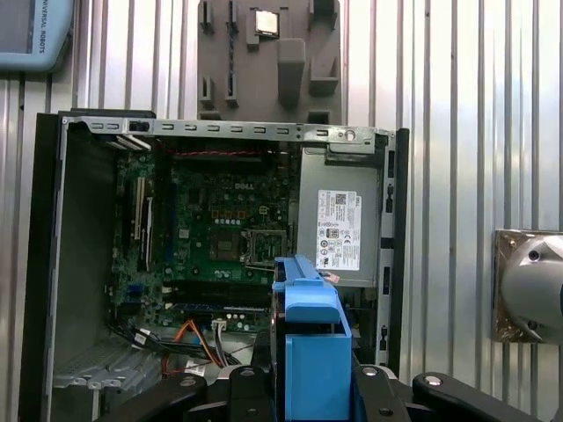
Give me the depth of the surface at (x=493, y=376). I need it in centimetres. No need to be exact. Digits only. 50
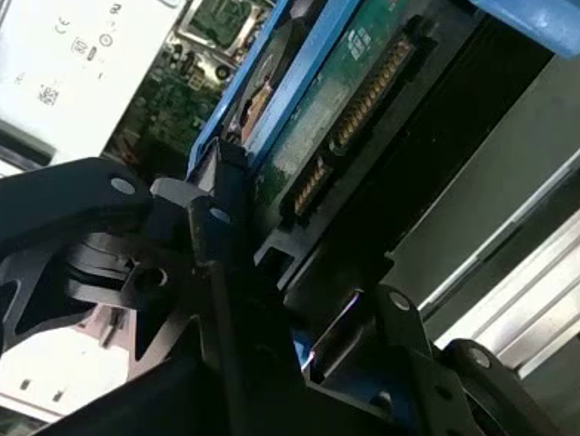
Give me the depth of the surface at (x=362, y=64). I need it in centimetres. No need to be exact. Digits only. 12
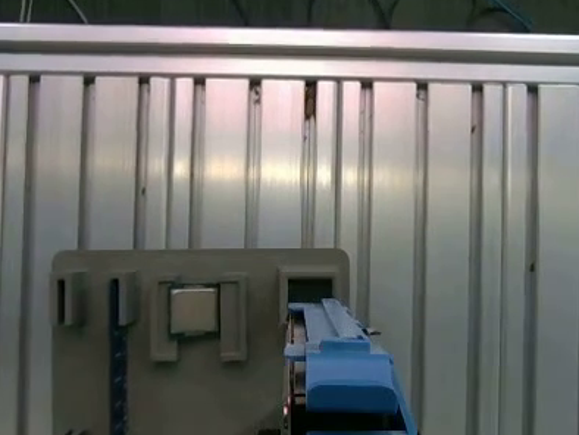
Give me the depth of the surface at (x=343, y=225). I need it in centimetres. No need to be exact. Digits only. 41
